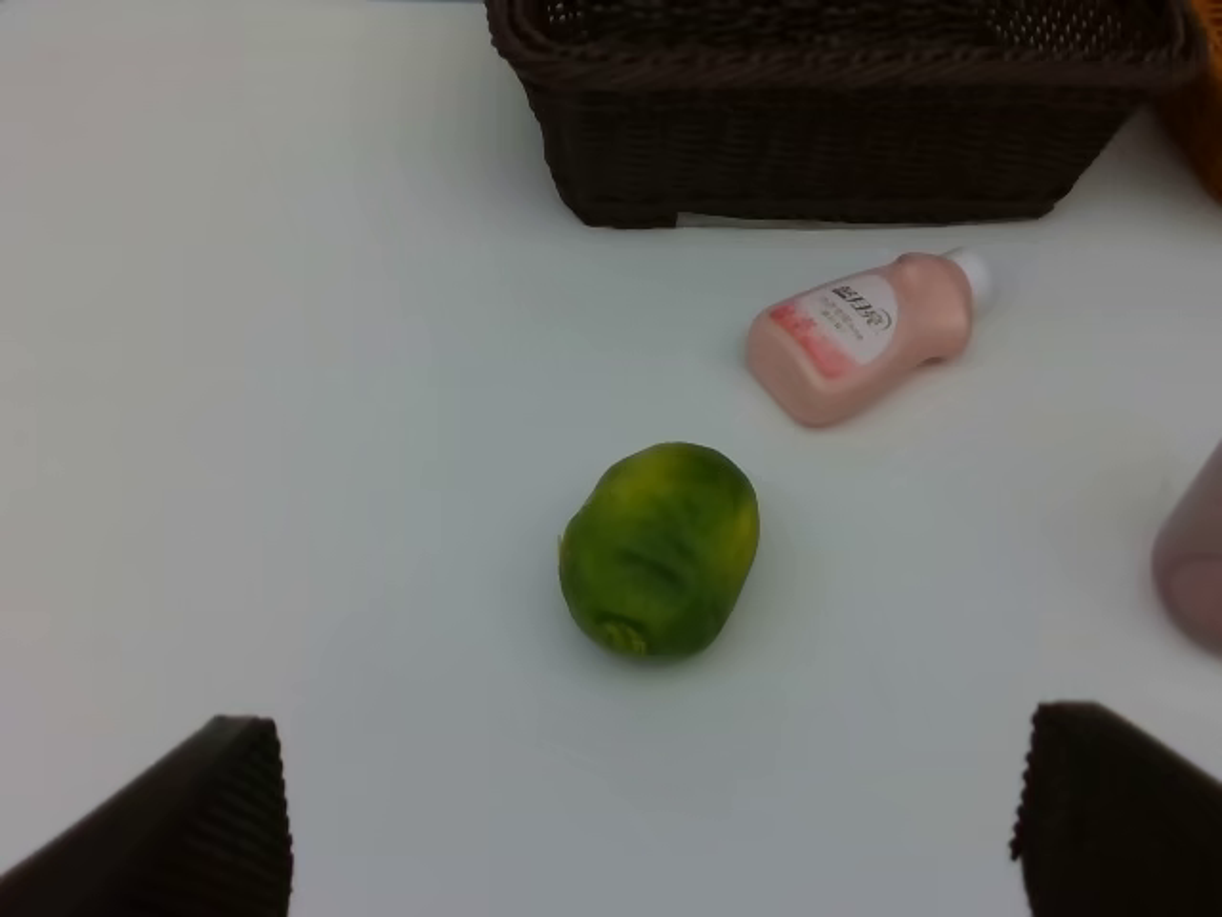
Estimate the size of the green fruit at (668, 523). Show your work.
Actual size ≈ 7.4 cm
Edge pixels: (615, 650), (701, 446)
Size in pixels = √((701 - 615)² + (650 - 446)²) = 221 px
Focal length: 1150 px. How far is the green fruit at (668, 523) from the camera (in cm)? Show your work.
Depth = focal length · actual size / size in pixels = 1150 · 7.4 / 221 = 38.5 cm
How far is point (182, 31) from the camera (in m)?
0.59
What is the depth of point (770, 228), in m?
0.52
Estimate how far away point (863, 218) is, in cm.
51.2
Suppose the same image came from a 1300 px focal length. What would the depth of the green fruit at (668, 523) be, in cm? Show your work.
Depth = focal length · actual size / size in pixels = 1300 · 7.4 / 221 = 43.5 cm
